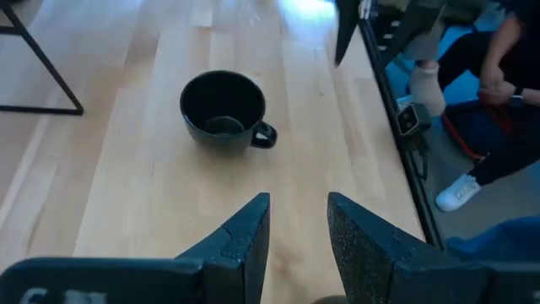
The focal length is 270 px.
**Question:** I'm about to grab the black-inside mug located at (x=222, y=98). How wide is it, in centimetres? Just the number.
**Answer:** 10.7

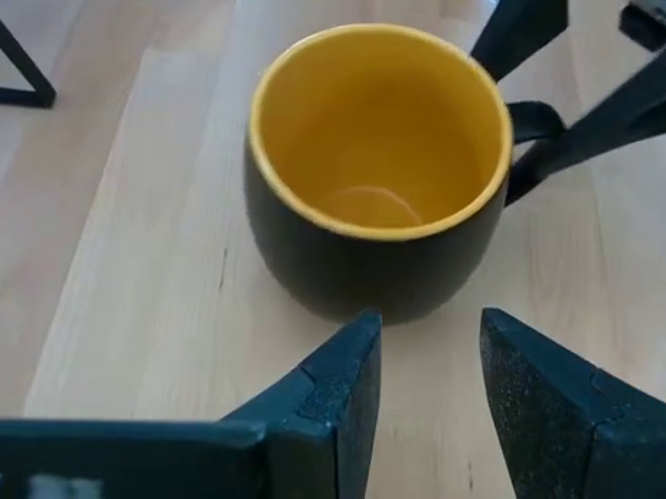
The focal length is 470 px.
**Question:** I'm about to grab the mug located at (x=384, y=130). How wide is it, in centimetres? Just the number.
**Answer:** 9.2

